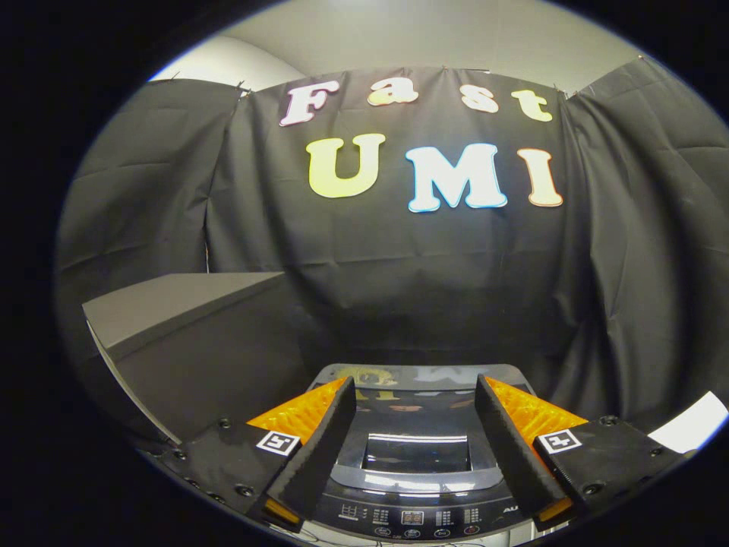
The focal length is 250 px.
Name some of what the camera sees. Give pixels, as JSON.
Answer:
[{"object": "control panel", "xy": [413, 519]}, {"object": "white sheet", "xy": [691, 422]}, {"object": "see-through window", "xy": [417, 452]}, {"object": "grey box-like block", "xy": [186, 333]}]

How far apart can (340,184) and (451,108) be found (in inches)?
24.06

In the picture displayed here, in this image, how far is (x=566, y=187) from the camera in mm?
711

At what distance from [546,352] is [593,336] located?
24.5cm

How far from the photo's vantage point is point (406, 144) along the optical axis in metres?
0.854

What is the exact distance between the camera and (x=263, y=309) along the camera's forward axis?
1.103ft

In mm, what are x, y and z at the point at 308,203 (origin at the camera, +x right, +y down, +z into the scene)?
(-233, -317, 944)

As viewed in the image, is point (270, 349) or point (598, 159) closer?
point (270, 349)

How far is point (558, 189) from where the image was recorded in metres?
0.718

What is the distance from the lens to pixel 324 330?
982 millimetres

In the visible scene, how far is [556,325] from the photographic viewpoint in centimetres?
76.5

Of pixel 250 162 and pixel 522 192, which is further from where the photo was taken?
pixel 250 162

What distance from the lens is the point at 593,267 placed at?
0.574 m

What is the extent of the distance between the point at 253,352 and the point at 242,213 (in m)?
0.856

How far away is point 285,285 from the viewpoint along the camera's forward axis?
39.4cm

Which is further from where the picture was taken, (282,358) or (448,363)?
(448,363)

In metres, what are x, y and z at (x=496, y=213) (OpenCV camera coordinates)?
(0.462, -0.256, 0.783)

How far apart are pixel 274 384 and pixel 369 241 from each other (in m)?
0.683
